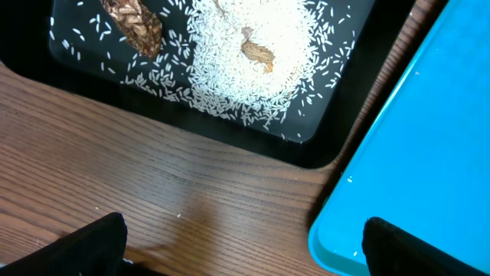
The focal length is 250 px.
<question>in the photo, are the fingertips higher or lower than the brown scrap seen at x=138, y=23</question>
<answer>lower</answer>
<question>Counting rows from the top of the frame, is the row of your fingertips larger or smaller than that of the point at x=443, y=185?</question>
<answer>larger</answer>
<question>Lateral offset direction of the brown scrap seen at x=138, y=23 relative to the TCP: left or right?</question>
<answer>left</answer>
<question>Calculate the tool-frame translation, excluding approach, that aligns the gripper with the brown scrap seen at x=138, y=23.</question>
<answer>left: 0.078 m, up: 0.068 m</answer>
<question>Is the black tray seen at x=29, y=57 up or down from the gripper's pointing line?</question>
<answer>up</answer>
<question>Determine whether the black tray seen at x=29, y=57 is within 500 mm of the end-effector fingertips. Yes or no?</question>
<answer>yes</answer>
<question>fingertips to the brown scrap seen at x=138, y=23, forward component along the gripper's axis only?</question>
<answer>approx. 0.130 m</answer>
